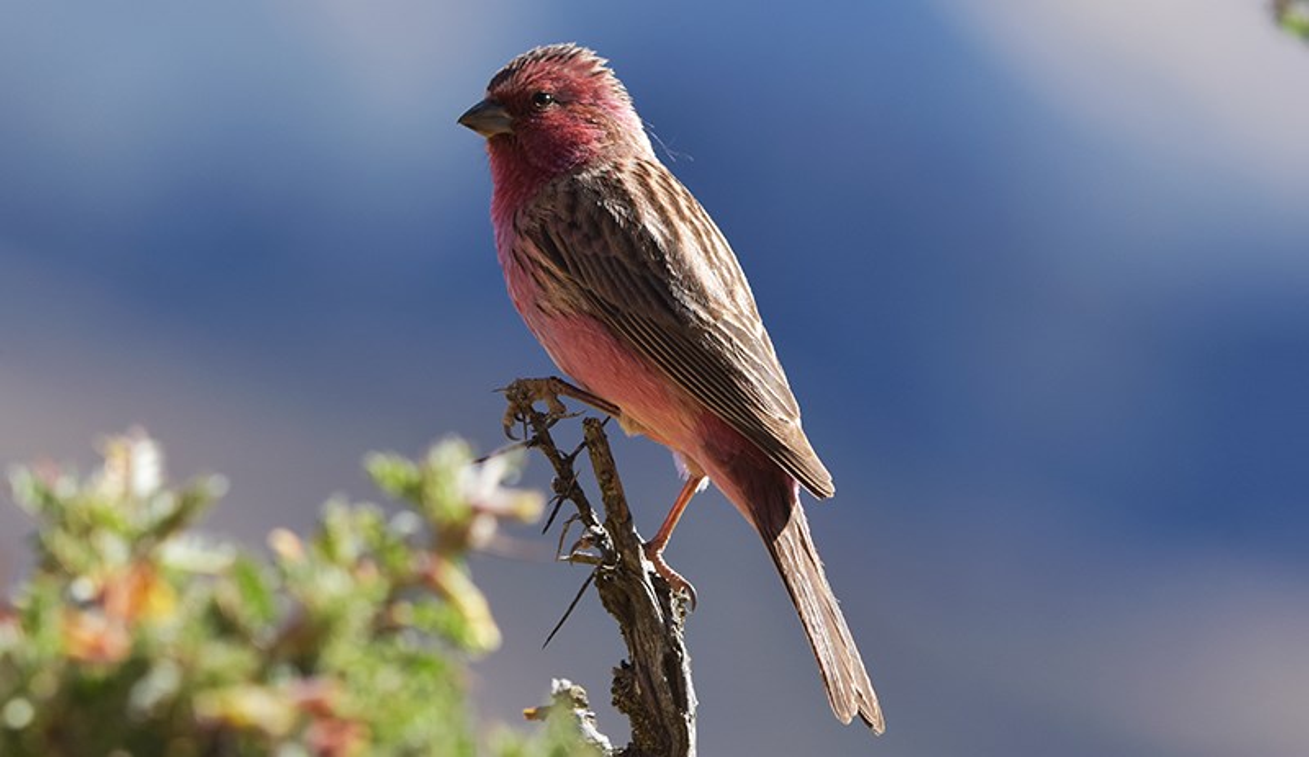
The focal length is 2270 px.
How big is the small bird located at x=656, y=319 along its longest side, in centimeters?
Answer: Around 14.2 cm, longest side.
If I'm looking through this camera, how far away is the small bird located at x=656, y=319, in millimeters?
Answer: It's about 417 mm away.
